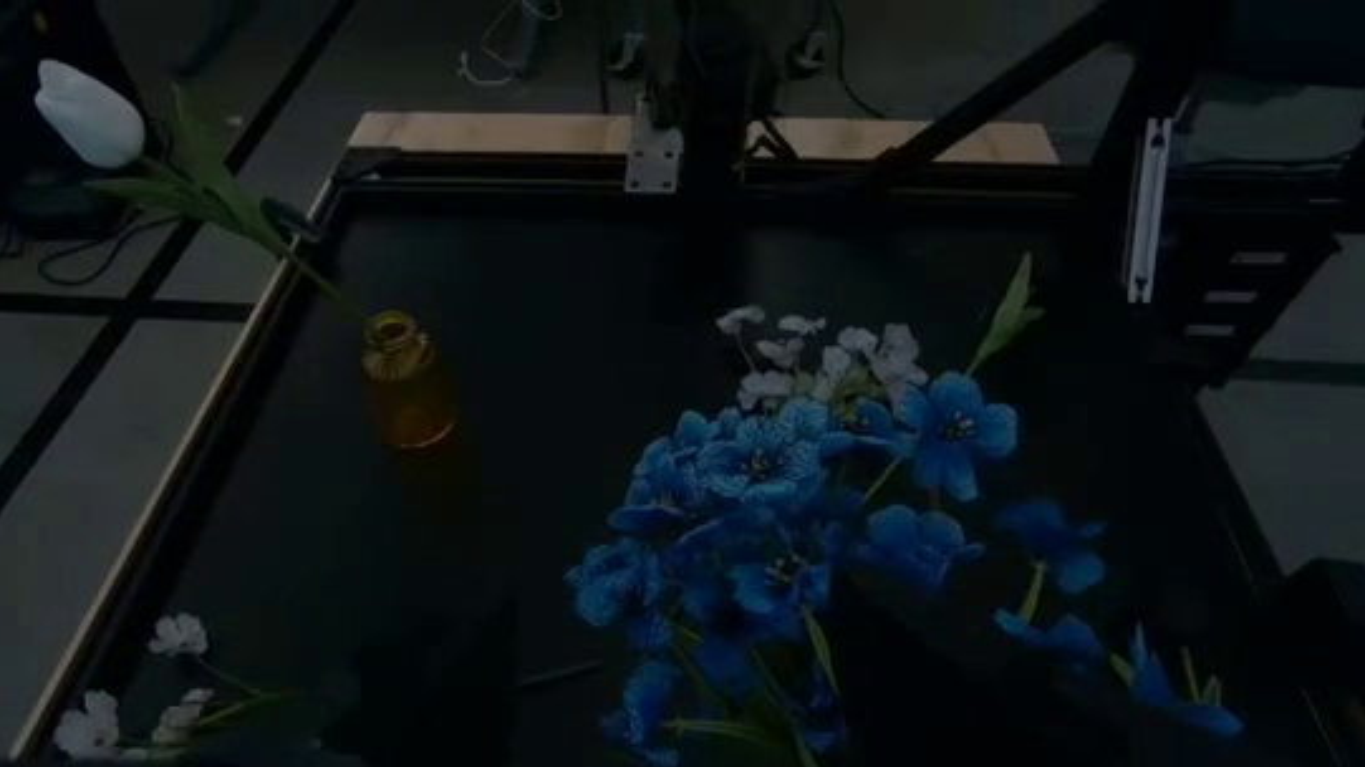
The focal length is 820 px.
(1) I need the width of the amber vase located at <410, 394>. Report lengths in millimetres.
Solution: 55 mm.
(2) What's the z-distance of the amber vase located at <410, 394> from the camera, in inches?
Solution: 22.8 in.
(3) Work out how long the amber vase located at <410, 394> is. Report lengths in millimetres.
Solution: 100 mm.
